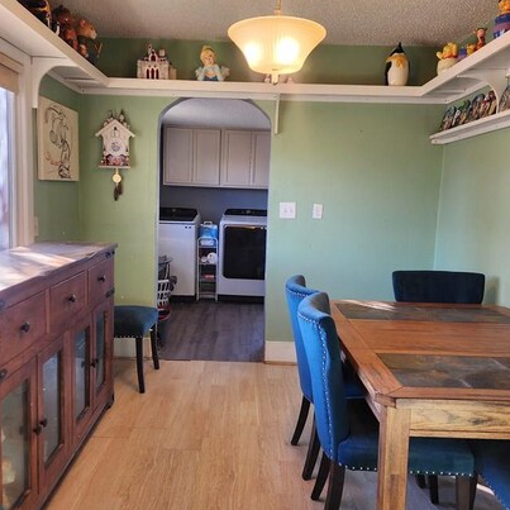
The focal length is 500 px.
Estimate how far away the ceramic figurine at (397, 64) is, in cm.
330.2
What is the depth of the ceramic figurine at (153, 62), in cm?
336.9
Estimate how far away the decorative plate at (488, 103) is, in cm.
274.4
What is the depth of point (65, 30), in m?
2.715
